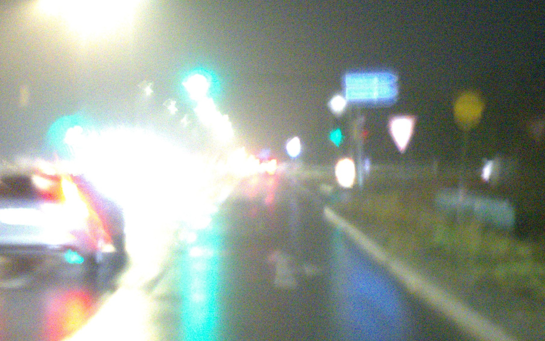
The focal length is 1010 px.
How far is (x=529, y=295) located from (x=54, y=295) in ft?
19.0

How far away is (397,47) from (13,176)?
37.1 meters

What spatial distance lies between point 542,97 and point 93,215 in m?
32.5

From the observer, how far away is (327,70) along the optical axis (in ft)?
160

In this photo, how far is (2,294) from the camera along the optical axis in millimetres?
12395

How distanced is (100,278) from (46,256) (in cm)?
86

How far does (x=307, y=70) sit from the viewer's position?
48645 mm

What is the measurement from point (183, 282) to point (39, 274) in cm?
195

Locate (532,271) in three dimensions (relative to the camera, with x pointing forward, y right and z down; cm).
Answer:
(1164, 299, 115)

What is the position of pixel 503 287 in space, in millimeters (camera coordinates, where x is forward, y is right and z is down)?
(10333, 2359, 1185)

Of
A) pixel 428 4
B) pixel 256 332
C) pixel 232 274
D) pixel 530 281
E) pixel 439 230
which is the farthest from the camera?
pixel 428 4

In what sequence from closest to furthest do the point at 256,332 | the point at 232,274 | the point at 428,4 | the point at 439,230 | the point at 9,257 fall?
1. the point at 256,332
2. the point at 9,257
3. the point at 232,274
4. the point at 439,230
5. the point at 428,4

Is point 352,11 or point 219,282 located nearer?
point 219,282

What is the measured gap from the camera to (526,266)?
1193 cm

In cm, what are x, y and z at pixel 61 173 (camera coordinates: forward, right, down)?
(1312, -274, 4)

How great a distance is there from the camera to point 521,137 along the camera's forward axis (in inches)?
1682

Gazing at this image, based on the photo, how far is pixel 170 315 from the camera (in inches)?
401

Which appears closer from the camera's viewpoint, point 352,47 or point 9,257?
point 9,257

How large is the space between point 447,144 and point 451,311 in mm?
38974

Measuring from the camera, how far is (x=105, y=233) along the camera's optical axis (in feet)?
41.9

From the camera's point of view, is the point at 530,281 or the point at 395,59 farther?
the point at 395,59

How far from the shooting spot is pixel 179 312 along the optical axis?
10.2m

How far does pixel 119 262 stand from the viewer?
1418 centimetres
